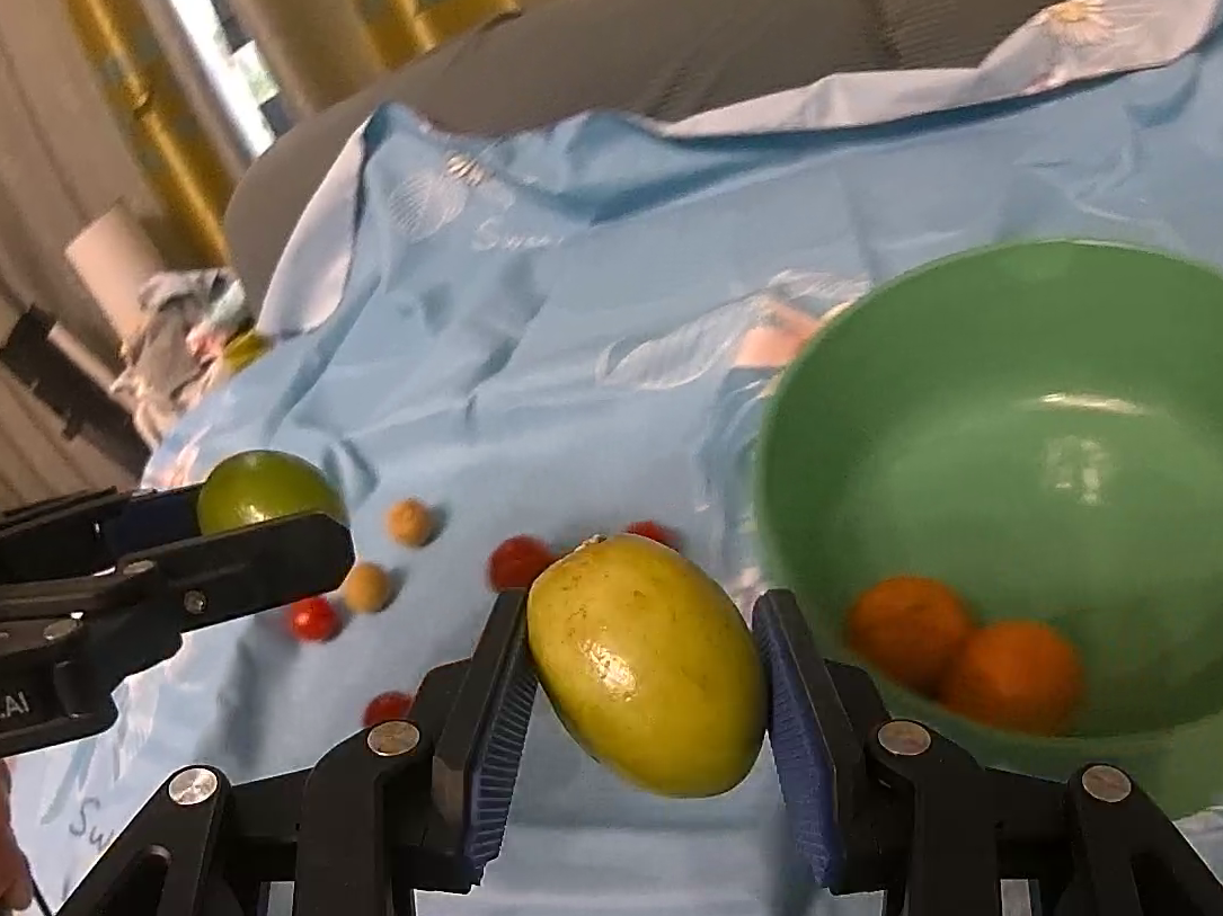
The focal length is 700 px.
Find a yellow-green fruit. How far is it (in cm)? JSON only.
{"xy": [641, 650], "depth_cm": 9.5}
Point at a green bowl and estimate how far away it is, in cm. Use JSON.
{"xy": [1092, 436], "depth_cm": 24.9}
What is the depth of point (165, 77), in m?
0.914
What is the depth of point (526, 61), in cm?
59.5
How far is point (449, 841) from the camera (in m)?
0.065
